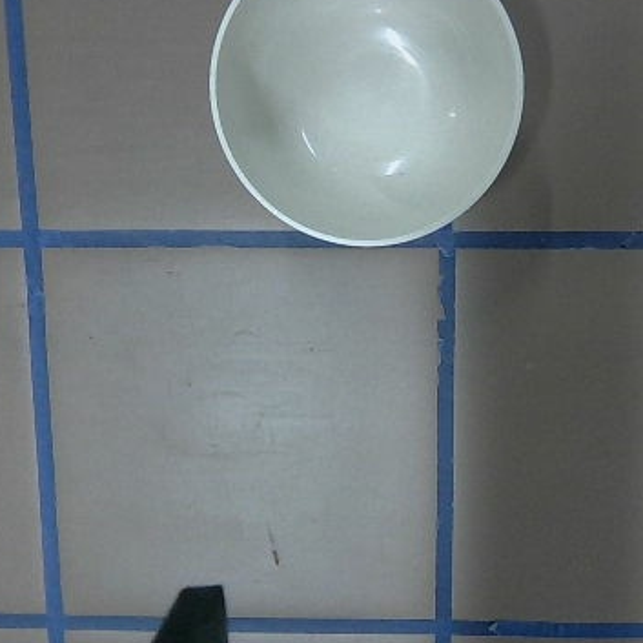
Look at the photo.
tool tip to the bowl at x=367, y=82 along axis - 32.8 cm
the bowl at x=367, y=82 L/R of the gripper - left
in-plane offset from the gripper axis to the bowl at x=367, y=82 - left: 4.2 cm; up: 14.1 cm
